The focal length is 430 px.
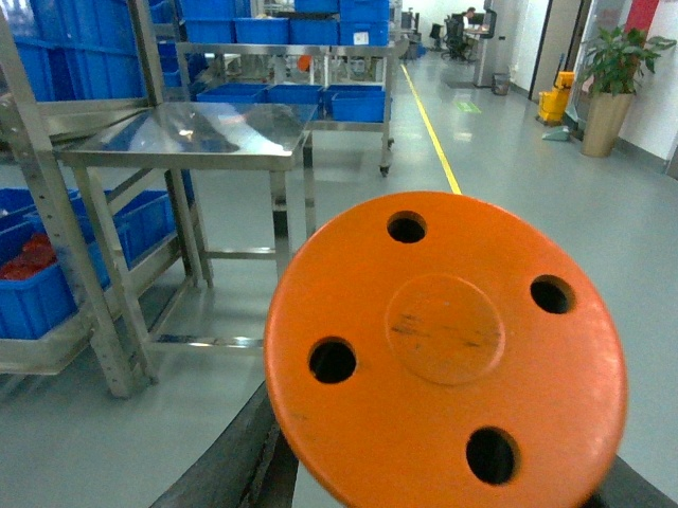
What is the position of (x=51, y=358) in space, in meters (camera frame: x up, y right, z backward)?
(-0.236, -0.738, -1.057)

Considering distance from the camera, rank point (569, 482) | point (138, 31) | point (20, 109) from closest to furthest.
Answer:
point (569, 482), point (20, 109), point (138, 31)

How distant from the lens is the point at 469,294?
0.270ft

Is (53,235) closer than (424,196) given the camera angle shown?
No

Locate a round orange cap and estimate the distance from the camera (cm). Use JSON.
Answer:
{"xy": [445, 355], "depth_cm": 7.7}

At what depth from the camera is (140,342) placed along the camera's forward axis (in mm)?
1293

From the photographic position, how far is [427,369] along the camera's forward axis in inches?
3.02

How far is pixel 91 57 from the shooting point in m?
1.223

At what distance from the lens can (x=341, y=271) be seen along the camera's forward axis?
0.086m

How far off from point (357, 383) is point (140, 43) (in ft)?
5.331

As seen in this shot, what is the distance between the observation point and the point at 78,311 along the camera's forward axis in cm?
114.0

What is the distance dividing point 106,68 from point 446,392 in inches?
61.44

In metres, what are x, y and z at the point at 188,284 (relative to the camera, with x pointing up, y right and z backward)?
(-0.087, -0.673, -1.802)

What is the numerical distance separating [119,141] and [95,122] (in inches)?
6.20

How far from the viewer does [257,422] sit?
0.078 metres

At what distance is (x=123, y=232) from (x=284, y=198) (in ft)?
2.327

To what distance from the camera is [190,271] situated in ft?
5.981

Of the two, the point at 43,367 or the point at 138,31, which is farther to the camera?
the point at 138,31
